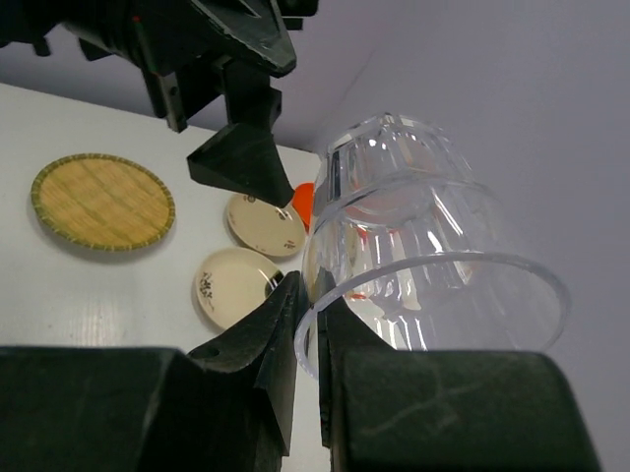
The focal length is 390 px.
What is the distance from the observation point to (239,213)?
67.9 centimetres

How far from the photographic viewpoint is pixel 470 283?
0.506 ft

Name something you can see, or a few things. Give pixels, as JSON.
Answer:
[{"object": "clear glass", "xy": [423, 237]}]

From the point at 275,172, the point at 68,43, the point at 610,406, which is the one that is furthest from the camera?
the point at 68,43

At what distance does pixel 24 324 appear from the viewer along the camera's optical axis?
41.2 cm

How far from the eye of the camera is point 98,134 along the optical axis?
63.0 centimetres

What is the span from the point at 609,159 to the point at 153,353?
0.567m

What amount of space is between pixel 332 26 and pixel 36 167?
1.839ft

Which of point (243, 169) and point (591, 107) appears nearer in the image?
point (243, 169)

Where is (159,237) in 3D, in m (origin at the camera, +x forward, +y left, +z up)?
(0.544, 0.230, -0.005)

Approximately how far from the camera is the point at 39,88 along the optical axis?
65.1 centimetres

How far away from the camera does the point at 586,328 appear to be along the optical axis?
47.1cm

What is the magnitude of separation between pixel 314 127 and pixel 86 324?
0.663 m

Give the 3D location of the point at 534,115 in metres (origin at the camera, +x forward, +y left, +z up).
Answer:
(0.537, -0.295, 0.166)

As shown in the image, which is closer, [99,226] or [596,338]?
[596,338]

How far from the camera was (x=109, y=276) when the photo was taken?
0.494 m

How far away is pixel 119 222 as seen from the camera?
21.15 inches

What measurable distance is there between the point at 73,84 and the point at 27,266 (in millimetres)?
380
